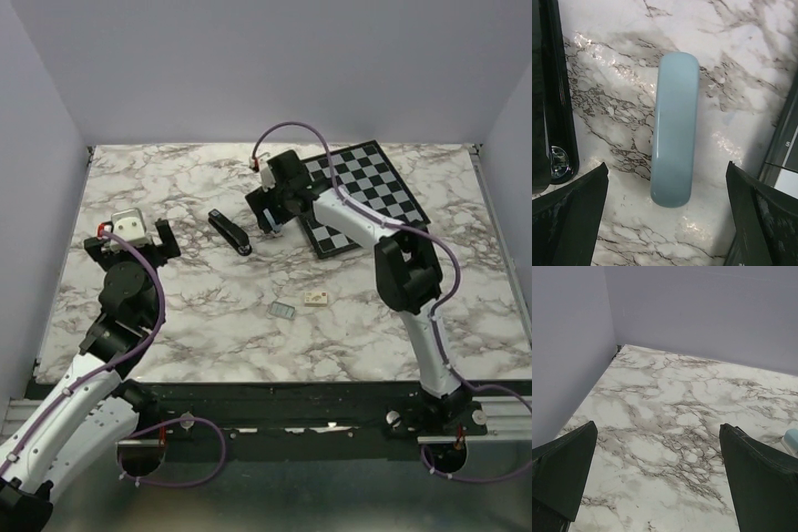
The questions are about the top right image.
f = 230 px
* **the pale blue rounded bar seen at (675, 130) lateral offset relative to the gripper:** Right: 0.5 cm
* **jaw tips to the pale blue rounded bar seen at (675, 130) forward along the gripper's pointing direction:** 2.0 cm
